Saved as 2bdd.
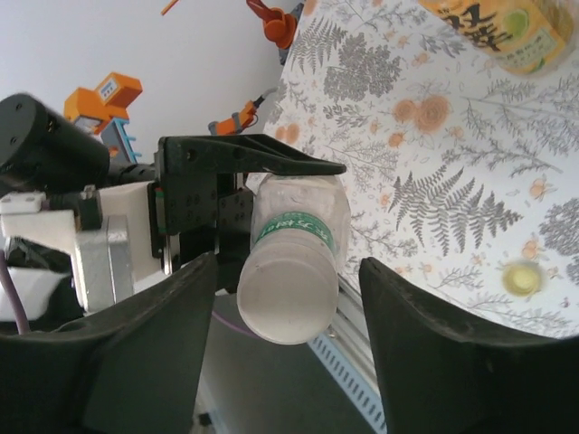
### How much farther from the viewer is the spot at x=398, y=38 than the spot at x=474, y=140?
9.5 centimeters

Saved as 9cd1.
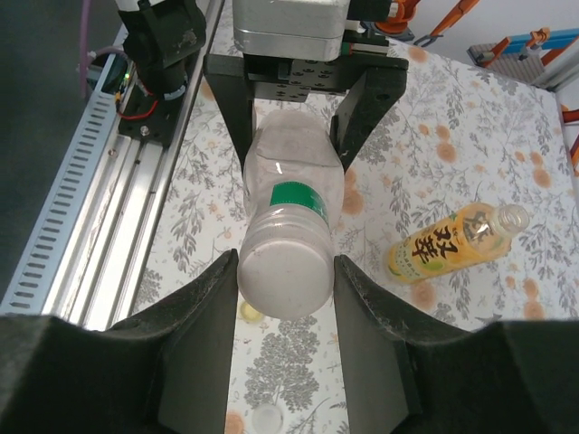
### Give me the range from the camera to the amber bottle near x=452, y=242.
37.2 centimeters

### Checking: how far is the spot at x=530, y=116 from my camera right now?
71.2 centimeters

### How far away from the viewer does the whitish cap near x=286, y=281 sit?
13.8 centimeters

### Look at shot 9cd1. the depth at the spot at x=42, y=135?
45.5 centimeters

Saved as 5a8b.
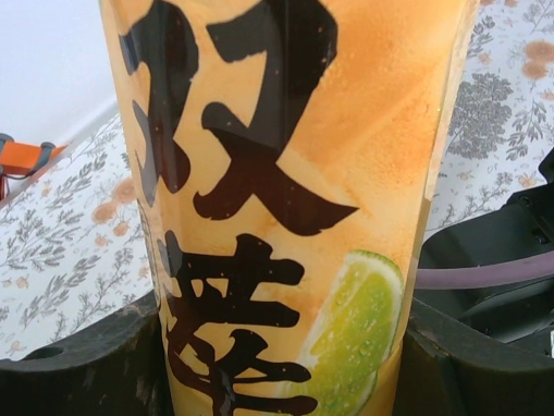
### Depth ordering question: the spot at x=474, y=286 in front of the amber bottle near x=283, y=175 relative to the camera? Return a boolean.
False

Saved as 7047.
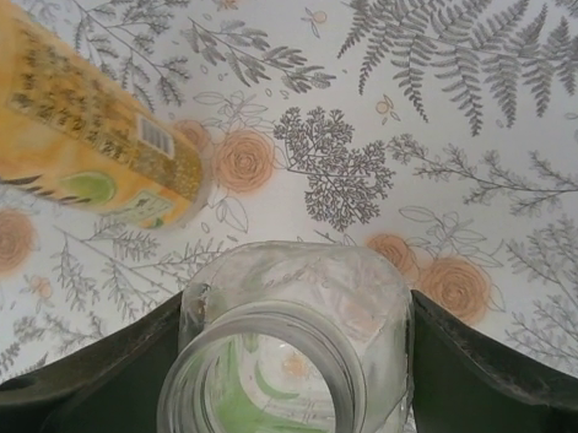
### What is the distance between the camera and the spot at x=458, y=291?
26.3 centimeters

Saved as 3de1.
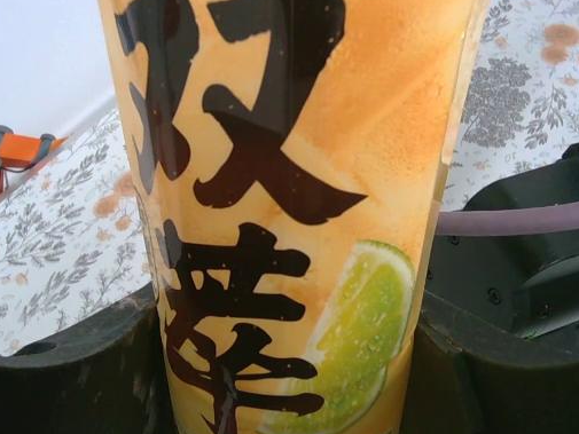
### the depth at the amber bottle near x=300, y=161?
6.7 centimeters

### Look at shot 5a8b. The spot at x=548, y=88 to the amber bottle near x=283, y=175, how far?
62.0 centimeters

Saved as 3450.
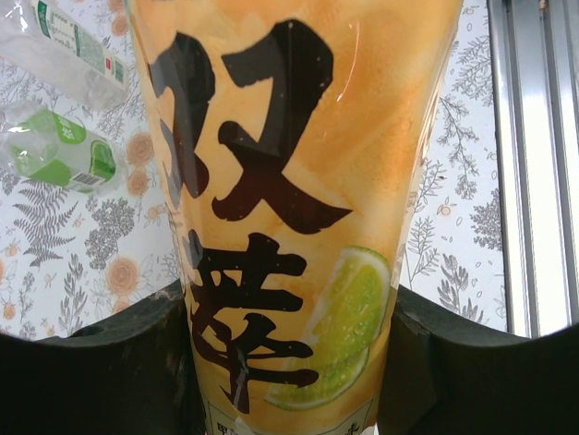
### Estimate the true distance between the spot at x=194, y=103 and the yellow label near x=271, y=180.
1.7 centimeters

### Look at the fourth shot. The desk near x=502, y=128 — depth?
27.4 centimeters

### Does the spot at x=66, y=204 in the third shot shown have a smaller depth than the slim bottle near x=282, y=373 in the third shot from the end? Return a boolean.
False

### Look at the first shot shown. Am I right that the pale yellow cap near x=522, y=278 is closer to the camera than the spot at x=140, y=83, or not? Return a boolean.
True

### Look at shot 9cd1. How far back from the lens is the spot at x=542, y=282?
57.4 centimeters

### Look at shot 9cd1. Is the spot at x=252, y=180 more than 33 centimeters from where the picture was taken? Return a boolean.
False

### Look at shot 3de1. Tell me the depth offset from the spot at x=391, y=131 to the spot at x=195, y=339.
2.1 centimeters

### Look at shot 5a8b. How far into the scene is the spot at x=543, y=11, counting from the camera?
63.4 centimeters

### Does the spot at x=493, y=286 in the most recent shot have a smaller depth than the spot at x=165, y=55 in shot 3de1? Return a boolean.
False

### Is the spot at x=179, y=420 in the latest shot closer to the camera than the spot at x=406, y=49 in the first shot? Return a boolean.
True

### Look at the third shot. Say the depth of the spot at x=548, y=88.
54.9 centimeters

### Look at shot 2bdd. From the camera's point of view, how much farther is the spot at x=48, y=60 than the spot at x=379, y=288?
44.4 centimeters

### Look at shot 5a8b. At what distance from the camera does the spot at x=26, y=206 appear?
55.9 centimeters

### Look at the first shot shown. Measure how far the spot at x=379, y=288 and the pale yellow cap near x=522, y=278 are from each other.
30.2 centimeters

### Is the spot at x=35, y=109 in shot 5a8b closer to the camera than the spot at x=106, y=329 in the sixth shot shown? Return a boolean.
False

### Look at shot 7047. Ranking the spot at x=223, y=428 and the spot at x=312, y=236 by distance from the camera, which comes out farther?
The spot at x=312, y=236

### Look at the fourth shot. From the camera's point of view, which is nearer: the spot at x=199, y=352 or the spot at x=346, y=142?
The spot at x=199, y=352

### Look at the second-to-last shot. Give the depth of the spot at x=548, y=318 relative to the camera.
16.3 centimeters

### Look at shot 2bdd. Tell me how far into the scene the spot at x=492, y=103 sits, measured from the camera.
37.8 centimeters

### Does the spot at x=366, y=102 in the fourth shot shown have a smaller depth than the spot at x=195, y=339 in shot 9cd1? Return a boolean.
False

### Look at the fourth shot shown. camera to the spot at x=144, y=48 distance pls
33.4 centimeters

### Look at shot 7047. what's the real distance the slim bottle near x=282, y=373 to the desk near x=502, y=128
21.9 centimeters

